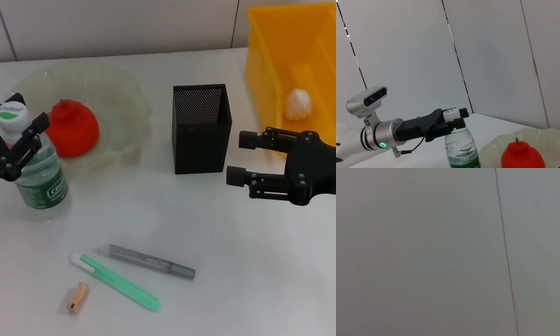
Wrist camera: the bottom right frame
Query: I want to know how far point <482, 290> is from the camera.
Result: 22.6 inches
Query: What depth would a depth sensor at the camera report for point <558, 173>?
Result: 27.5 inches
Query: Estimate depth: point <465, 225>.
Result: 22.6 inches
Query: Point <353, 323> — depth?
Result: 18.5 inches
